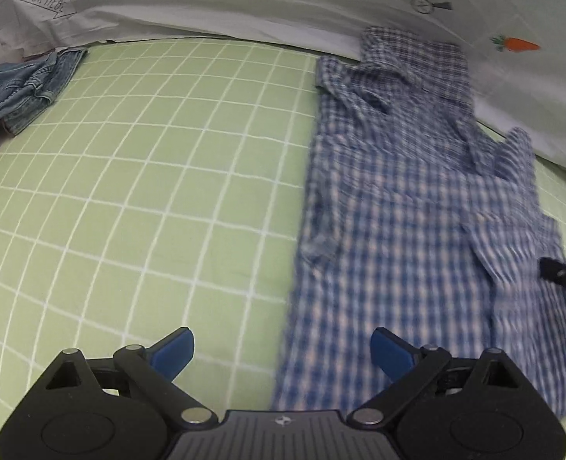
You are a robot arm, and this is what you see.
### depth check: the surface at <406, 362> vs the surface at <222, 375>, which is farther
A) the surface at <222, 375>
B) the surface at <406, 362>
A) the surface at <222, 375>

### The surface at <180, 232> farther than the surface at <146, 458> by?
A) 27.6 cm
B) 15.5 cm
B) 15.5 cm

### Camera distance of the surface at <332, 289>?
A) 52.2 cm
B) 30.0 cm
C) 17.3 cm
C) 17.3 cm

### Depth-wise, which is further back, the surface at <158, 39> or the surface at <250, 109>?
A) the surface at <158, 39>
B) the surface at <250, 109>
A) the surface at <158, 39>

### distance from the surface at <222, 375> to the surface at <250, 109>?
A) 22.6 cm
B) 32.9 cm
A) 22.6 cm

